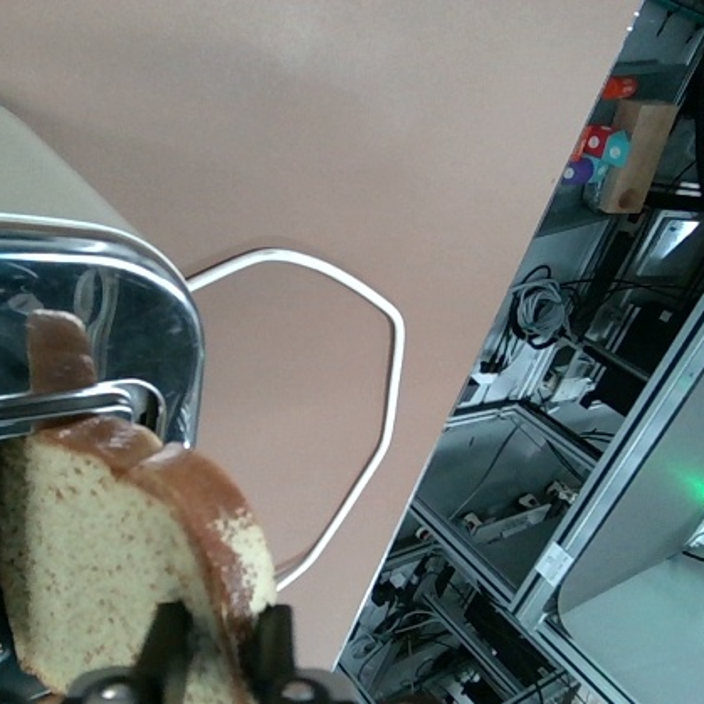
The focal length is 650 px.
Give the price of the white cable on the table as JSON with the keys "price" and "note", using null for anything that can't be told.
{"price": null, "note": "The price can't be told from the photo."}
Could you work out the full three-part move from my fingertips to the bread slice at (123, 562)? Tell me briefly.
To get to the bread slice at (123, 562): 28mm to the left, 18mm up and 9mm forward.
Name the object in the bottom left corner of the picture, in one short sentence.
It is a slice of bread with a brown crust.
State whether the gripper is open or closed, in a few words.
Partly open, with its fingers apart
